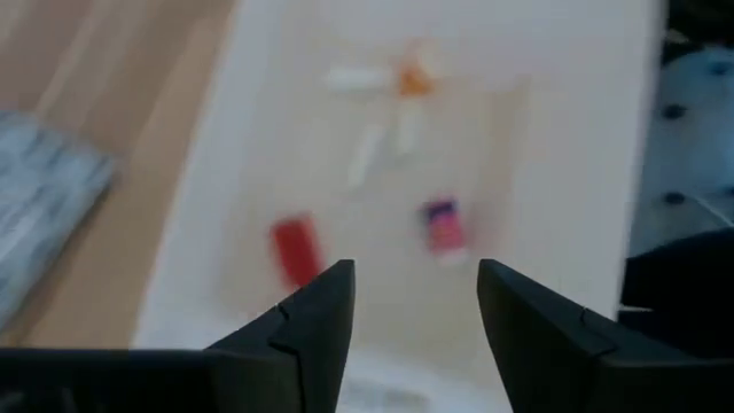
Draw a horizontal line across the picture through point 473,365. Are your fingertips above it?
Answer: Yep.
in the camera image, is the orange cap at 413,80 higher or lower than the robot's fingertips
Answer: Higher.
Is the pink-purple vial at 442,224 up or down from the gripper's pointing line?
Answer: down
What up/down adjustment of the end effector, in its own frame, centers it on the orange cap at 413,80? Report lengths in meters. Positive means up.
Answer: 0.049
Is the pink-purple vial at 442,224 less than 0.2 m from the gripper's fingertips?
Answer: Nope.
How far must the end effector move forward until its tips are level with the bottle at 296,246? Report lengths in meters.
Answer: 0.274
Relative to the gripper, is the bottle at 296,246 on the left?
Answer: Yep.
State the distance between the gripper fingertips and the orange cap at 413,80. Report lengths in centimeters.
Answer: 43.8
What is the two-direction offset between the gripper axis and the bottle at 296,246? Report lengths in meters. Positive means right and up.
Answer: -0.093, -0.121
